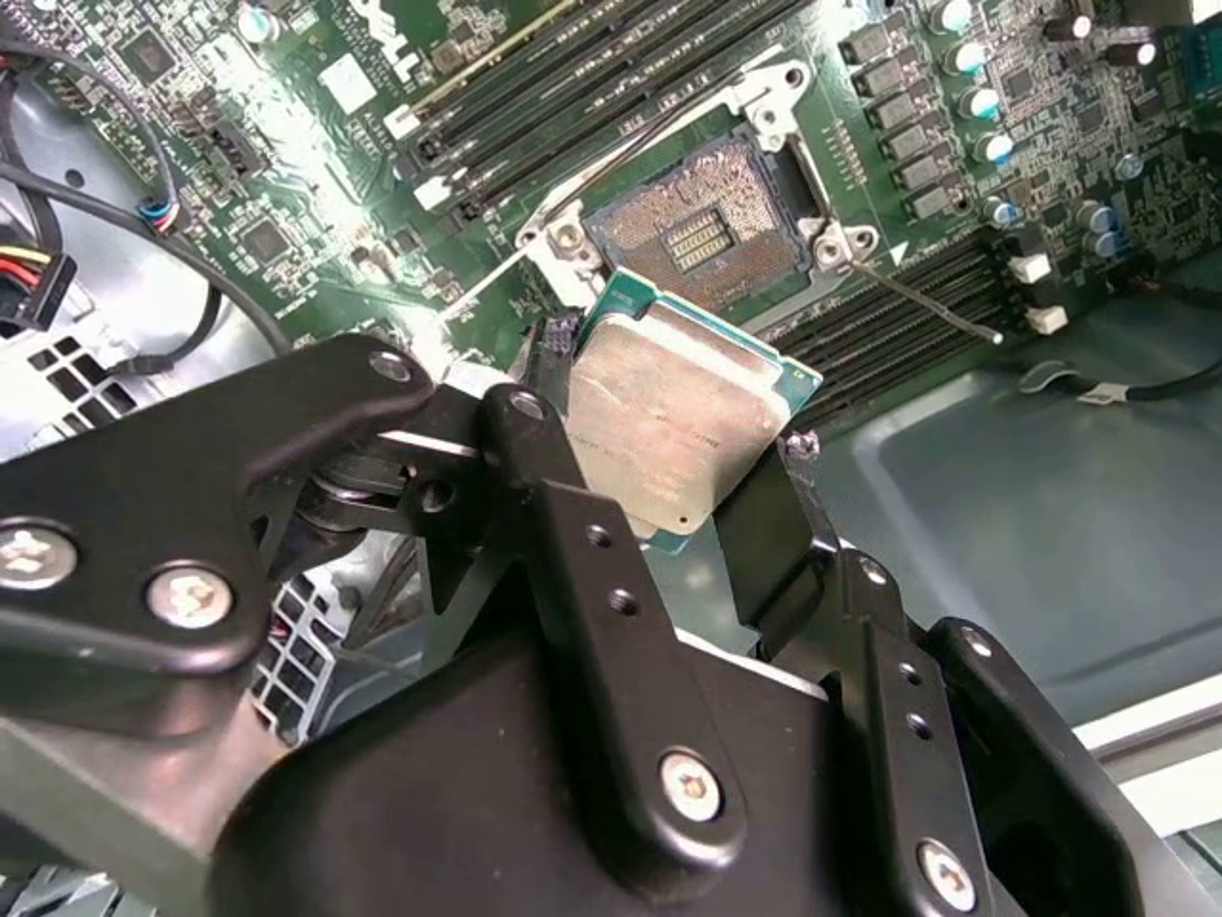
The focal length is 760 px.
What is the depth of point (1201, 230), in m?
0.247
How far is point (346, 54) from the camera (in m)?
0.220
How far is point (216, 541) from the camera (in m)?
0.069
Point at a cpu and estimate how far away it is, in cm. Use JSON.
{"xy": [673, 419], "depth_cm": 14.8}
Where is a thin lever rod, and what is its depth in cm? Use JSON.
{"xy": [946, 314], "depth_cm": 25.3}
